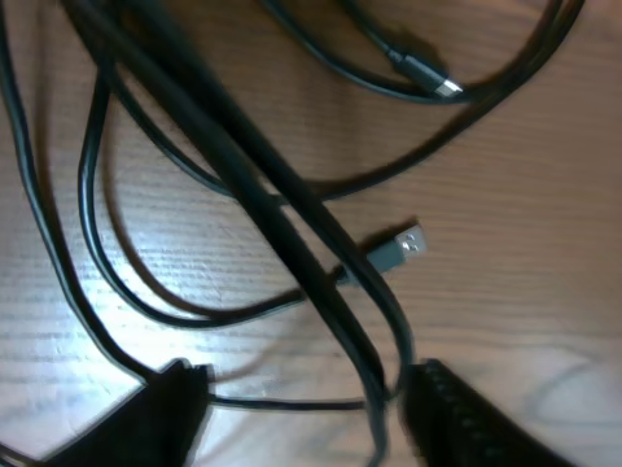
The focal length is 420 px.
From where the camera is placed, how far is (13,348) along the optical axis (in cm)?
16.7

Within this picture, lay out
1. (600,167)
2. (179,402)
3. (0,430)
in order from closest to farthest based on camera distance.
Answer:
(179,402) → (0,430) → (600,167)

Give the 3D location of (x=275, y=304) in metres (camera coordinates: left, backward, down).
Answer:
(0.016, -0.192, 0.032)

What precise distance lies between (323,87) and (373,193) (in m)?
0.051

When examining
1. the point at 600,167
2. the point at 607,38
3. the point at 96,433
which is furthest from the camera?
the point at 600,167

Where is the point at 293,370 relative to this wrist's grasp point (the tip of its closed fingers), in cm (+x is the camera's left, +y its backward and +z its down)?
(0.7, -11.2, 3.3)

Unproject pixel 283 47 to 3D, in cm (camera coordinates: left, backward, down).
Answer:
(1.1, -15.9, -7.0)

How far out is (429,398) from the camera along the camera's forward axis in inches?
3.33

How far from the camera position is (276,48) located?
0.158 meters

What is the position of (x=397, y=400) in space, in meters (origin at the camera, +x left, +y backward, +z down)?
(-0.047, -0.232, 0.092)

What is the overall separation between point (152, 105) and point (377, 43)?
0.090 metres

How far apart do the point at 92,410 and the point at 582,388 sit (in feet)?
0.950

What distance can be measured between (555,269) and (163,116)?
0.215m

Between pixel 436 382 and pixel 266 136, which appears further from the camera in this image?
pixel 266 136

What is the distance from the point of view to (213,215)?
0.563ft

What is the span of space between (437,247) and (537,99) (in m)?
0.082

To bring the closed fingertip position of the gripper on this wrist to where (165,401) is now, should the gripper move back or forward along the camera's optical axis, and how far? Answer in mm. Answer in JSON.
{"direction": "back", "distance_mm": 22}

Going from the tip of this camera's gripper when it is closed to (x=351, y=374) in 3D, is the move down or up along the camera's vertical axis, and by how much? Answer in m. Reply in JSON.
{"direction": "down", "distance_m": 0.039}

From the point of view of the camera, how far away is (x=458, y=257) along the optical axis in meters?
0.212

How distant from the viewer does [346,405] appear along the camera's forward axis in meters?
0.224

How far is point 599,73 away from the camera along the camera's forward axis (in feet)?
0.658

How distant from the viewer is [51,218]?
155mm

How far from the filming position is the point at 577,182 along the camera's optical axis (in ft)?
0.716

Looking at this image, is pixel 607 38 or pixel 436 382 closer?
pixel 436 382

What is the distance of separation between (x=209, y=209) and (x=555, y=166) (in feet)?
0.559

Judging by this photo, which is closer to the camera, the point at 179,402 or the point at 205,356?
the point at 179,402

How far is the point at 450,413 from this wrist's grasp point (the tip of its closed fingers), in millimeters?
34
